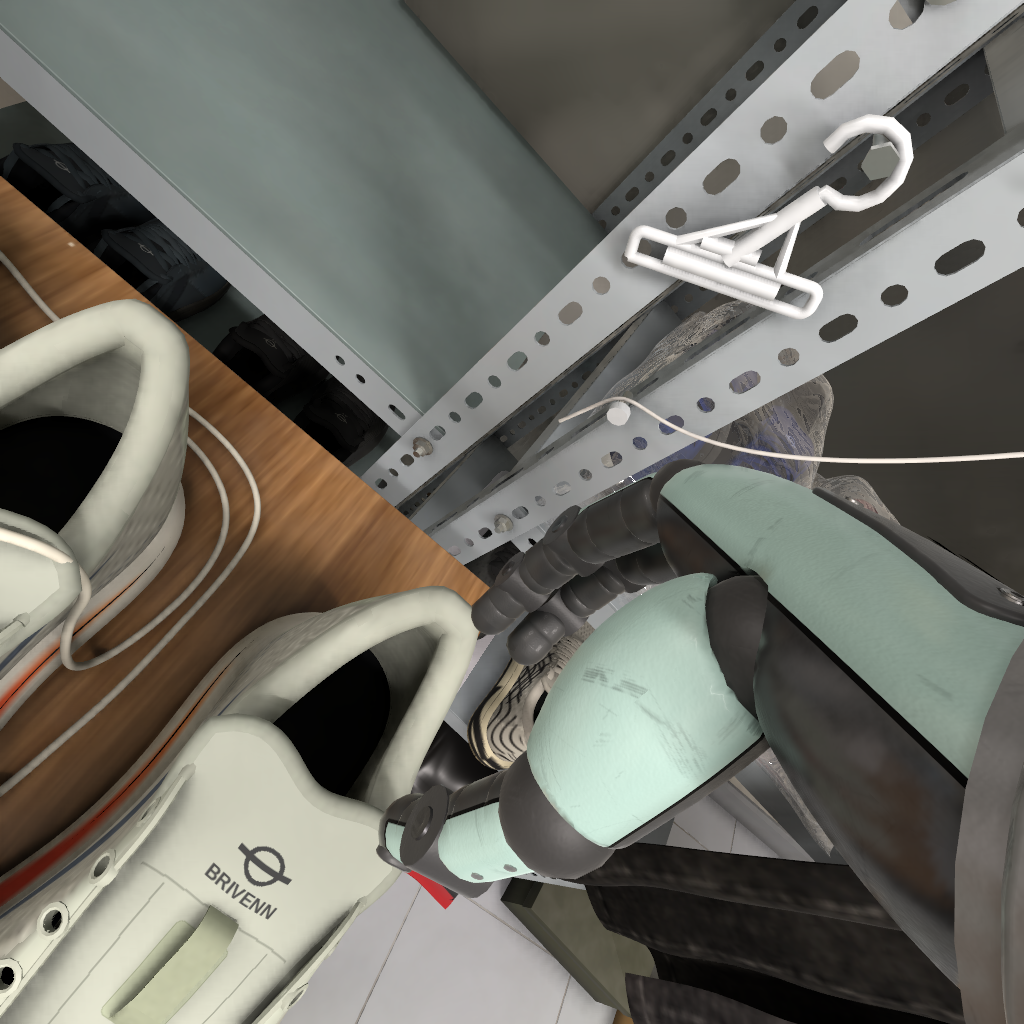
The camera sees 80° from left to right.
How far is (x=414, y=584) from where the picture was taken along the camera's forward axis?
37.7 cm

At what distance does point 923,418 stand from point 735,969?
65.9cm

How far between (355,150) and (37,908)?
0.519 metres

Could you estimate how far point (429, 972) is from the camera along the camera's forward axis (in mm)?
1094

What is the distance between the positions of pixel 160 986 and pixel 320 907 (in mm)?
44

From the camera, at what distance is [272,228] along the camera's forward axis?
420 millimetres

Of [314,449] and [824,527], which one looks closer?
[824,527]

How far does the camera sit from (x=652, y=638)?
0.077m

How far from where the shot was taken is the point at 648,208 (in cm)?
28.1

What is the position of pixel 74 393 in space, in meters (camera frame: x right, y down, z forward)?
(-0.179, -0.049, 0.250)

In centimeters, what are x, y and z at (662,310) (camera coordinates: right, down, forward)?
(17.3, -23.2, 69.9)

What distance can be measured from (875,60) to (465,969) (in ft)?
4.533

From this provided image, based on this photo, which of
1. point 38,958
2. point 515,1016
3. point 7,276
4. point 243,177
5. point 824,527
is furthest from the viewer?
point 515,1016

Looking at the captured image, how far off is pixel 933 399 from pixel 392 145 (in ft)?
2.151

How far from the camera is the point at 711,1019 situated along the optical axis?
615 mm

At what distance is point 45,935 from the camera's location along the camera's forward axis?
165mm

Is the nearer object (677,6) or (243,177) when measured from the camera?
(243,177)

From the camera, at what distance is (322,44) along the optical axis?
0.516m

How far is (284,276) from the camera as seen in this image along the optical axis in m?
0.412

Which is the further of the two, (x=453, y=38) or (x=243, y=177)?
(x=453, y=38)

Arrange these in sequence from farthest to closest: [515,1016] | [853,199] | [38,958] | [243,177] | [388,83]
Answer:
[515,1016]
[388,83]
[243,177]
[853,199]
[38,958]

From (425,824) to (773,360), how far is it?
278 mm

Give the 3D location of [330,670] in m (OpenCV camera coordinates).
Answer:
(-0.067, 0.058, 0.223)
